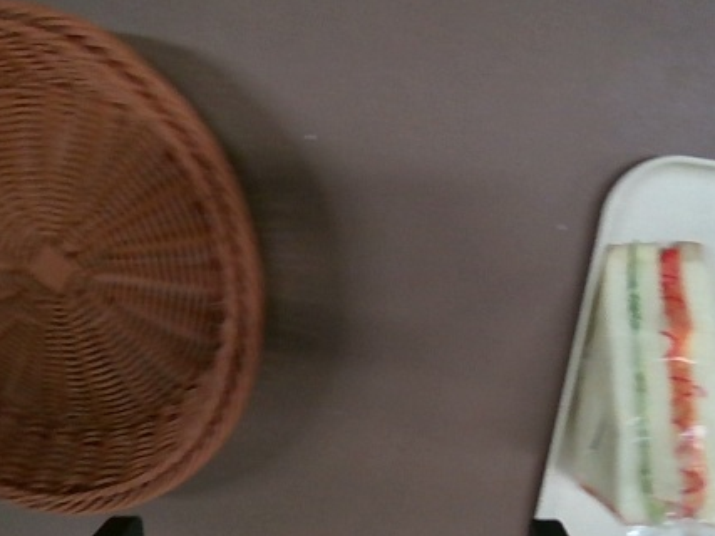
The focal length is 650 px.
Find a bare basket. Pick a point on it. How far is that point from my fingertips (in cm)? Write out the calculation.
Where the fingertips would meet: pixel (341, 524), depth: about 16.3 cm
Bare basket: pixel (34, 248), depth: about 39.8 cm
Ahead = object depth - fingertip depth = 39.8 - 16.3 = 23.5 cm
Right of the fingertips: about -20.7 cm
Down from the fingertips: about -9.4 cm
Total distance = sqrt(ahead^2 + right^2 + down^2) = sqrt(23.5^2 + (-20.7)^2 + (-9.4)^2) = 32.7 cm
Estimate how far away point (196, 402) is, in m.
0.388
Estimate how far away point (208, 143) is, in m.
0.316
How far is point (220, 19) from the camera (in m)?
0.353
